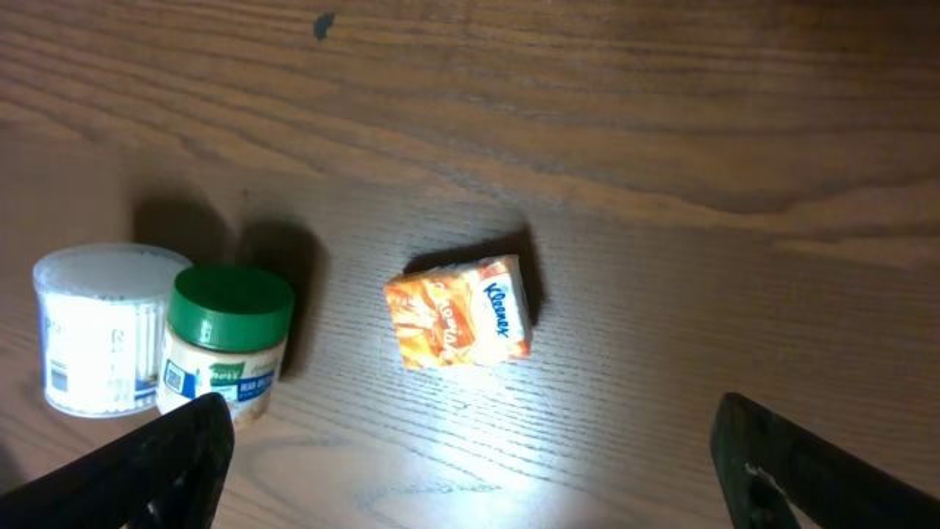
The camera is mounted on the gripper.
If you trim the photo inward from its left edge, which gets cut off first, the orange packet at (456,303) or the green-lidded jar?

the green-lidded jar

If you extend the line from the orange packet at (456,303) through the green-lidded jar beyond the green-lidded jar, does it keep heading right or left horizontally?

left

